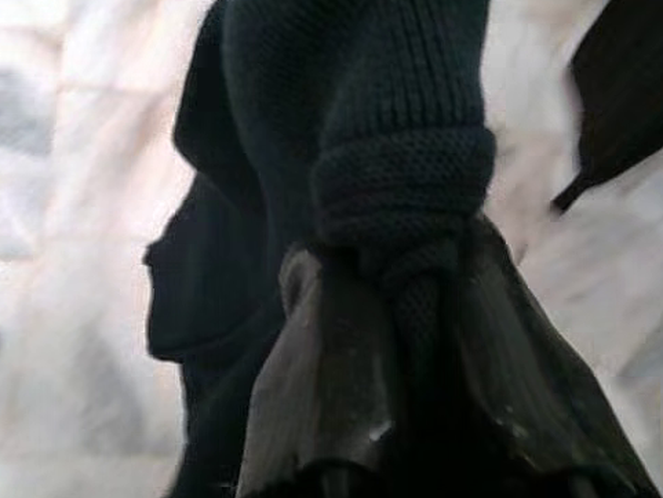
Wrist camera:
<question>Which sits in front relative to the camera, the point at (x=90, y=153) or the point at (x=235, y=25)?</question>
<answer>point at (x=235, y=25)</answer>
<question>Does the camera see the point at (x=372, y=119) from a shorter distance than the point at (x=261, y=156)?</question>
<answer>Yep.</answer>
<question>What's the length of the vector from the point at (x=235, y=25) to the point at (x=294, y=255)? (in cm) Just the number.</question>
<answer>4.0</answer>
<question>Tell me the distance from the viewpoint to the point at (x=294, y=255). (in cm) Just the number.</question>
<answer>7.6</answer>
